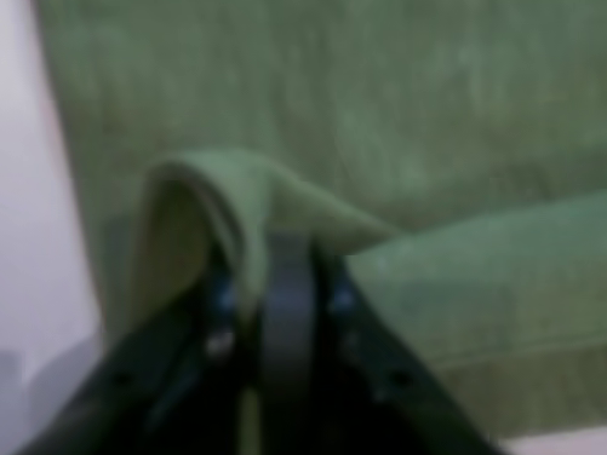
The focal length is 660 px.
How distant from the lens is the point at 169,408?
7.9cm

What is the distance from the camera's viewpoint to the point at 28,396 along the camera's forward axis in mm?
131

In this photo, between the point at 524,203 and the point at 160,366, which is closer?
the point at 160,366

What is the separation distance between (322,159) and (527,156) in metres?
0.051

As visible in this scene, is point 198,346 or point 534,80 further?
point 534,80

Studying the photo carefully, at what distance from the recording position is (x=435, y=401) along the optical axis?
0.078 m

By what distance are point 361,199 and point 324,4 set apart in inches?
1.65

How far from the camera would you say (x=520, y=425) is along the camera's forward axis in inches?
6.12

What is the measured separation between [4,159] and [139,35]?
3.7 cm

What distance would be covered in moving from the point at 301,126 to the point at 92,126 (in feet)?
0.145

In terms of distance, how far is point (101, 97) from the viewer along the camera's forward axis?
134 millimetres

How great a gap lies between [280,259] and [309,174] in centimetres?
4.7

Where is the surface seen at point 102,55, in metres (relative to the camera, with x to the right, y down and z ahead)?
(-0.040, -0.034, 0.134)

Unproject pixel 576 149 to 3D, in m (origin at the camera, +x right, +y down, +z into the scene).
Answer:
(0.065, -0.018, 0.165)

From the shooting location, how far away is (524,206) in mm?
163

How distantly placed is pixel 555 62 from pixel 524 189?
0.096ft

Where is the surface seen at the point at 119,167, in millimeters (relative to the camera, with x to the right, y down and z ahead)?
(-38, -12, 136)

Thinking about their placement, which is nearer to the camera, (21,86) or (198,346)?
(198,346)

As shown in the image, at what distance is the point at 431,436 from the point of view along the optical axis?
0.236 ft

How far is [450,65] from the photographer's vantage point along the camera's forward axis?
15.5 cm

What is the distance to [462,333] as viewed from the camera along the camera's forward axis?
0.146 m
